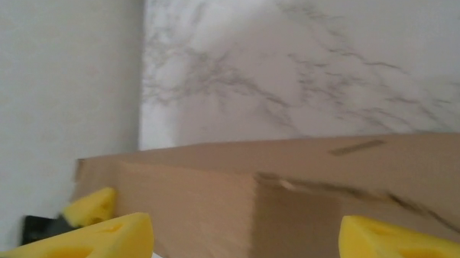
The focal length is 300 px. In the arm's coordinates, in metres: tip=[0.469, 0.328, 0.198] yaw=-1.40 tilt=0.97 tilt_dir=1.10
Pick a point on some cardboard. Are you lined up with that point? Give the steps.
Cardboard: pixel (247, 214)
Where the gripper would land if lowered straight down: (441, 180)
Offset right in the image: about -0.017 m
Offset up in the image: about -0.001 m
Image right, in the arm's axes = (cos(yaw), sin(yaw)) = (cos(-1.40), sin(-1.40)) = (0.170, -0.985)
Image up, in the arm's axes = (-sin(yaw), cos(yaw)) = (0.985, 0.170)
Move = offset right * image right + offset up * image up = -0.017 * (0.170, -0.985) + (-0.001) * (0.985, 0.170) = (-0.004, 0.017) m
Goal = tip + move = (0.469, 0.328) + (-0.004, 0.017) = (0.465, 0.345) m
Length of the move = sqrt((-0.004)^2 + 0.017^2) = 0.017 m
Lined up (within 0.02 m)? 0.017 < 0.02, so yes
